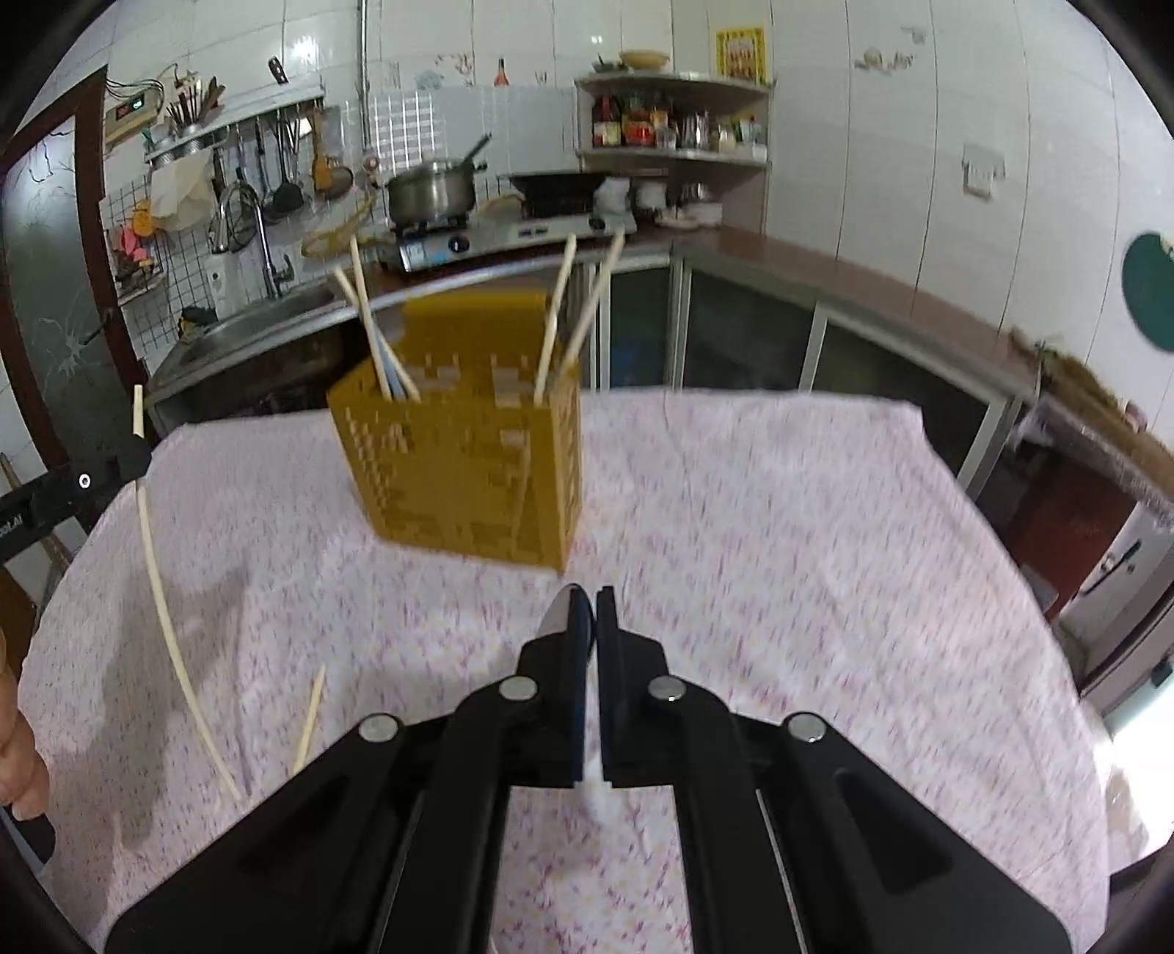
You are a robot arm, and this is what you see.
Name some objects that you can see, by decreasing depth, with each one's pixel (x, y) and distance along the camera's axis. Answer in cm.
sauce bottle: [606, 126]; 132.9 cm
black frying pan: [553, 193]; 114.9 cm
silver cooking pot: [431, 191]; 93.1 cm
gas stove: [416, 251]; 90.6 cm
black ladle: [287, 198]; 86.8 cm
metal sink: [230, 334]; 83.7 cm
yellow woven basket: [472, 467]; 26.3 cm

